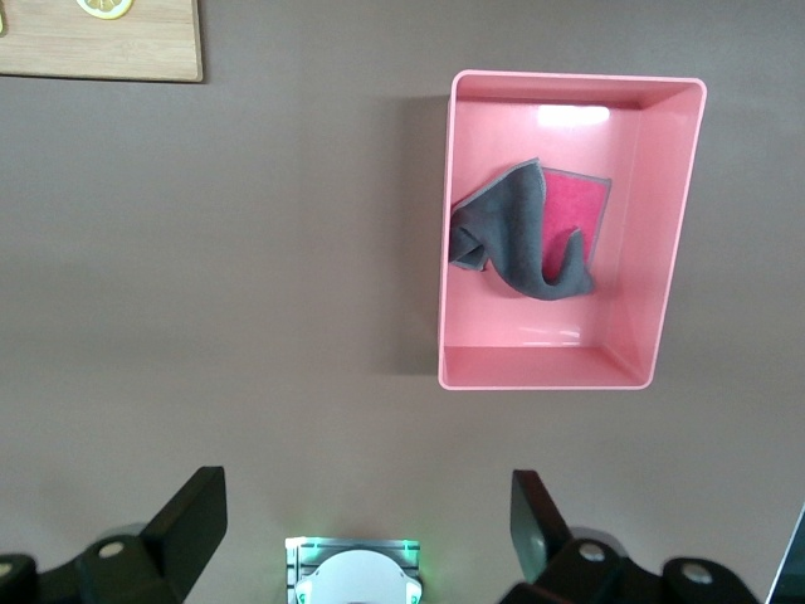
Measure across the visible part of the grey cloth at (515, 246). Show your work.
Actual span ≈ 14.8 cm
Edges: (481, 190), (547, 299)
Span in the image = √((547 − 481)² + (299 − 190)²) = 127 px
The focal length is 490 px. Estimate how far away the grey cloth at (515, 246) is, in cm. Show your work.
Distance = focal length × actual span / span in the image = 490 × 14.8 / 127 = 57.1 cm
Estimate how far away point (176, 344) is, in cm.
60.9
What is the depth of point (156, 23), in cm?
49.6
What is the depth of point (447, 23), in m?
0.52
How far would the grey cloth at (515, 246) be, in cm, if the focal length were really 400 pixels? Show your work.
Distance = focal length × actual span / span in the image = 400 × 14.8 / 127 = 46.6 cm
